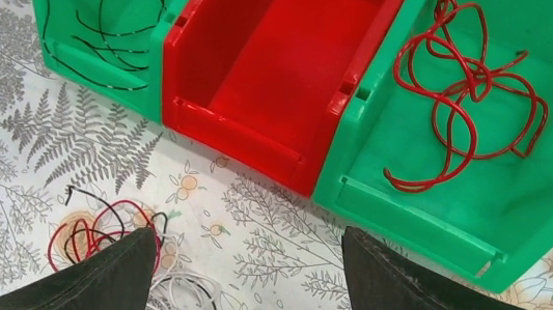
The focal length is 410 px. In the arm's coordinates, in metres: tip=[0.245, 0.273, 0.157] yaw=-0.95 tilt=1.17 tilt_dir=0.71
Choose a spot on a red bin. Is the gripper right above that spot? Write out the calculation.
Red bin: at (293, 47)
Where the gripper would land: (292, 271)
Gap right in the picture ≈ 0.006 m
Gap up in the picture ≈ 0.172 m
Picture right, in the arm's axes = (cos(yaw), sin(yaw)) = (cos(-0.95), sin(-0.95)) = (0.582, -0.813)
Picture up, in the arm's axes = (-sin(yaw), cos(yaw)) = (0.813, 0.582)
Move = gap right × picture right + gap up × picture up = 0.006 × (0.582, -0.813) + 0.172 × (0.813, 0.582) = (0.143, 0.095) m
Goal = tip + move = (0.245, 0.273) + (0.143, 0.095) = (0.388, 0.368) m
Length of the move = √(0.143² + 0.095²) = 0.172 m
Lined up (within 0.02 m)? 0.172 ≥ 0.02, so no
